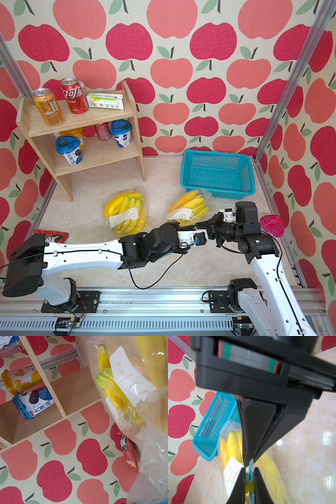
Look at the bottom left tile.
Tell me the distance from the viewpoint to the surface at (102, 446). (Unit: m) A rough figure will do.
0.87 m
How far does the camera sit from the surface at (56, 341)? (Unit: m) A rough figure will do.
0.86 m
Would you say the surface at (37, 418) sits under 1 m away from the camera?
yes
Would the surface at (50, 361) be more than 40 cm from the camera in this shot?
yes
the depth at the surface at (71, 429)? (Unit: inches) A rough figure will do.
35 in
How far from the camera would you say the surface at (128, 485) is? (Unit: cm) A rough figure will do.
82 cm
